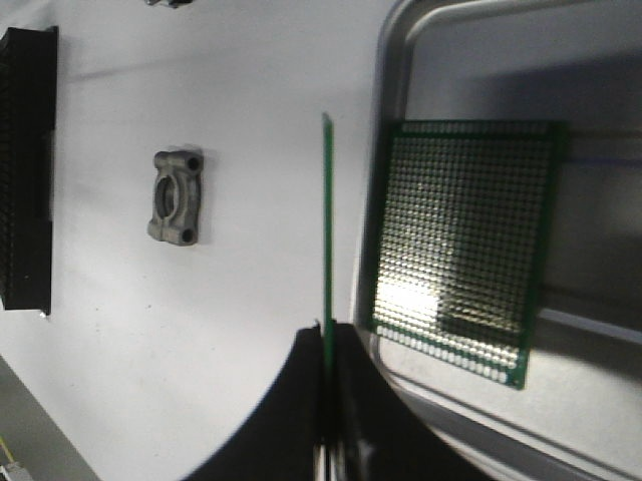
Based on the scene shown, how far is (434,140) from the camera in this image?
168 mm

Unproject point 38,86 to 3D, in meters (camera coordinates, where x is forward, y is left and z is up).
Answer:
(0.450, 0.252, 0.129)

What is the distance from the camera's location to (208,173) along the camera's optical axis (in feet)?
0.903

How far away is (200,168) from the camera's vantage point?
278 mm

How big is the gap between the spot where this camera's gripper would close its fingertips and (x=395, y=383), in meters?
0.076

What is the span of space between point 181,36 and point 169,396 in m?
0.220

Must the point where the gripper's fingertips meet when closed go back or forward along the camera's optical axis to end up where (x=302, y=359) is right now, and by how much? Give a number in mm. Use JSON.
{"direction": "back", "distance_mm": 21}

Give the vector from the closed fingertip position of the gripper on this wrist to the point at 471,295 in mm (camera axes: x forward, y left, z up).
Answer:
(43, -47, 11)

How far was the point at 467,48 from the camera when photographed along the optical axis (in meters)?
0.161

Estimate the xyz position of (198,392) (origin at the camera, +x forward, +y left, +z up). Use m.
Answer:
(0.287, 0.069, -0.094)

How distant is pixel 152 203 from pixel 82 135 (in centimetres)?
15.8

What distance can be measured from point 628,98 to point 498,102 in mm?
35

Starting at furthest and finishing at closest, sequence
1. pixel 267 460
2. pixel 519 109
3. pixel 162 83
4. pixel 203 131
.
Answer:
pixel 162 83 → pixel 203 131 → pixel 519 109 → pixel 267 460

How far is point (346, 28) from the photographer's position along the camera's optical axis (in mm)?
201

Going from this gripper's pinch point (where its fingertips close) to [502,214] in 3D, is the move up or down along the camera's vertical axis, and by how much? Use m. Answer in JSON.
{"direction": "up", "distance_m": 0.036}

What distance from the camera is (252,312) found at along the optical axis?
0.249 m

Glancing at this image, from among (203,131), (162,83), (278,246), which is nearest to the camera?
(278,246)

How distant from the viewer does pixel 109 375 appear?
380 mm

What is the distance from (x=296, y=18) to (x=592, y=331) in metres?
0.171

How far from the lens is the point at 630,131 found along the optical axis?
129 mm

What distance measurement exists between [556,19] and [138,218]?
27.9 centimetres

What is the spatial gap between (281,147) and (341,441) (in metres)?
0.165

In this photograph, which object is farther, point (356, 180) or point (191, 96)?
point (191, 96)

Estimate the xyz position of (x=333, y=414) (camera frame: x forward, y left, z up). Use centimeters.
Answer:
(9.8, -0.3, -3.6)

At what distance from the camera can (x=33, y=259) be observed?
1.537 ft

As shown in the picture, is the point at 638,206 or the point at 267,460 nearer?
the point at 267,460

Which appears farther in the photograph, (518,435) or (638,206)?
(518,435)
